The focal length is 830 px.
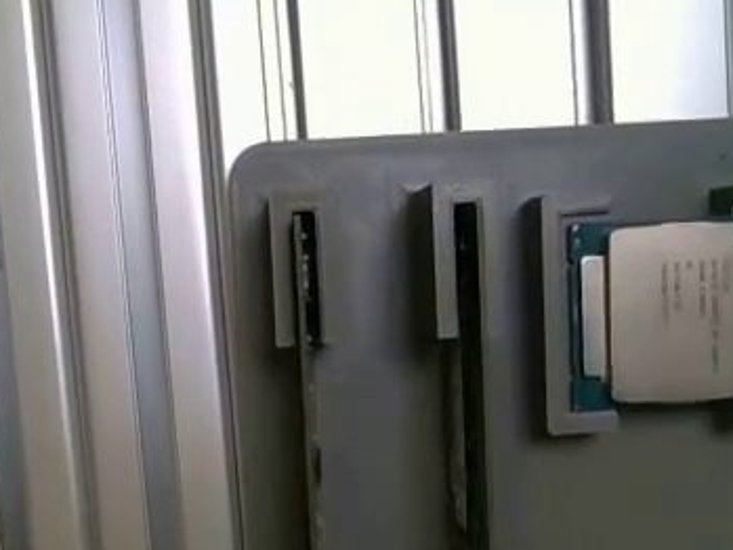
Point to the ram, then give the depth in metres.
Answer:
(311,433), 0.189 metres

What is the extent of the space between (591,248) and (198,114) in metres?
0.103

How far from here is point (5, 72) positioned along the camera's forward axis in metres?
0.209

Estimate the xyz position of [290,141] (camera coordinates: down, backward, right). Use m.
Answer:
(-0.033, -0.211, -0.019)

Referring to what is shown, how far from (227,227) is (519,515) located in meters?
0.105

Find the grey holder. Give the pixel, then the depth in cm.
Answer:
[639,536], 21.7 cm

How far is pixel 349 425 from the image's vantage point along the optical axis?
209 millimetres

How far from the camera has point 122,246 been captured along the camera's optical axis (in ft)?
0.694

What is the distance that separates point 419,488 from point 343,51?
0.114 meters

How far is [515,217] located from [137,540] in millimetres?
128

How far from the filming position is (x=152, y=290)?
212mm

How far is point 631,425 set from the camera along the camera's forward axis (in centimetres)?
21.8

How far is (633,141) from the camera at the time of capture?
0.724ft

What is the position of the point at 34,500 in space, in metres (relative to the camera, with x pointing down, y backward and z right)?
(0.059, -0.205, -0.087)

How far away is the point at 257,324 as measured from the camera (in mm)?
210

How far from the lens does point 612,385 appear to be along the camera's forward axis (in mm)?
204
